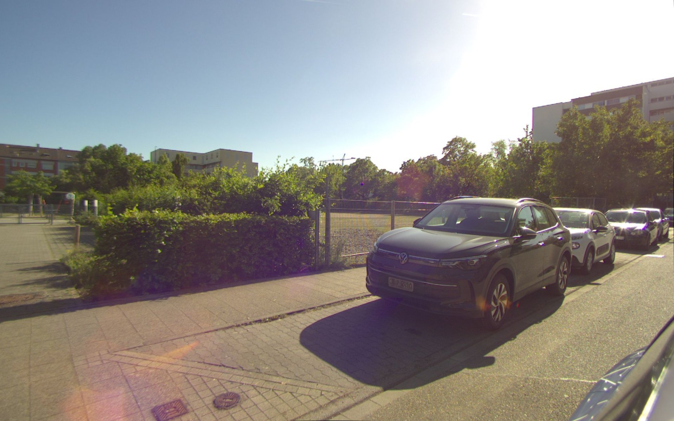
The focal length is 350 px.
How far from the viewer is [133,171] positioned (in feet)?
169

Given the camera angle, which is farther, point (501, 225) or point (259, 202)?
point (259, 202)

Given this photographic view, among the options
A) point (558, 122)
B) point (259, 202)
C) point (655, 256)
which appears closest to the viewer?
point (259, 202)

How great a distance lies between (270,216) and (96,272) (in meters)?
2.99

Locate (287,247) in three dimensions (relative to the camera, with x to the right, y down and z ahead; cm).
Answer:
(-91, 79, 699)

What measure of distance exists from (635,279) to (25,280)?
12041 millimetres

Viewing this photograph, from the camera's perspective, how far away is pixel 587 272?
26.2 feet

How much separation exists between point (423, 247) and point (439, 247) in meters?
0.20

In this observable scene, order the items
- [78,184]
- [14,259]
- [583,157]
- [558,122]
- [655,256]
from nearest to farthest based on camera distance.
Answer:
[14,259]
[655,256]
[583,157]
[558,122]
[78,184]

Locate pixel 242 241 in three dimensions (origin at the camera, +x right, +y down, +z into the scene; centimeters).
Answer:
(-164, 61, 636)

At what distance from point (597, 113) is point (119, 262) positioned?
3190cm

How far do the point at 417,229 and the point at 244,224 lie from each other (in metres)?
3.08

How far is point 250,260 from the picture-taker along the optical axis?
21.2 feet

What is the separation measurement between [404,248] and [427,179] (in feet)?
180

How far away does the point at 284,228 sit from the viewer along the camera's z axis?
7090mm

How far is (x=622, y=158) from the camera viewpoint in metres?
26.2

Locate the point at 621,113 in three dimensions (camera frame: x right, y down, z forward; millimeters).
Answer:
(20999, -6504, 25278)

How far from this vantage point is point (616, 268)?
8.91m

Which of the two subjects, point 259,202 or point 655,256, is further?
point 655,256

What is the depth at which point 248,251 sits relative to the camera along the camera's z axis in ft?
21.2

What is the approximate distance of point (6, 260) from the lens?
8845 mm

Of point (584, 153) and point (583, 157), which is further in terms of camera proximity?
point (584, 153)

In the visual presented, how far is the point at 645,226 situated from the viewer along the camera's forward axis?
12673 millimetres
